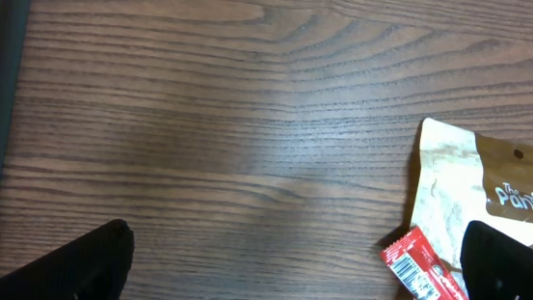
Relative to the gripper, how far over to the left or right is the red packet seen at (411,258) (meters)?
Looks like 0.081 m to the right.
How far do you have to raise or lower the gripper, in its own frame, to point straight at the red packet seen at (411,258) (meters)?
It's 0.101 m down.
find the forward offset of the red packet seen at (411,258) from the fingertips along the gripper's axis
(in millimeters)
That'd be 81 mm.
